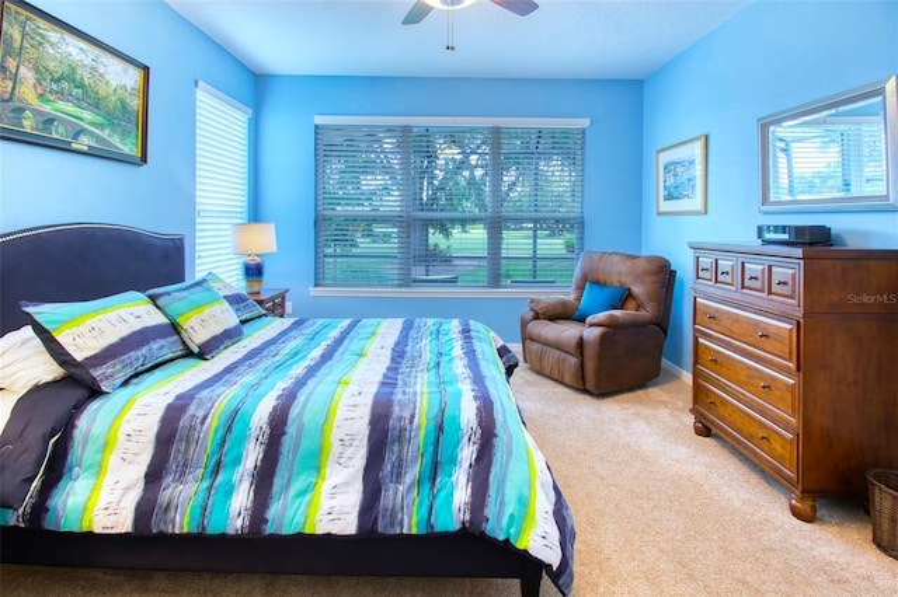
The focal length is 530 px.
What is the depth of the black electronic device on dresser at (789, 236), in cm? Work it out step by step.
Endpoints: (757, 234), (831, 235)
Actual size: about 36.5 cm
Size in the image = sqrt((831 - 757)^2 + (235 - 234)^2) = 74 px
Depth = focal length * actual size / size in the image = 530 * 36.5 / 74 = 261.4 cm
